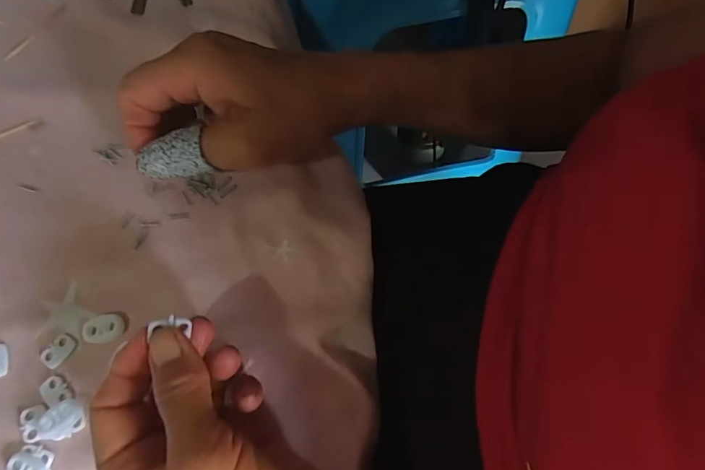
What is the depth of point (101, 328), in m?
0.255
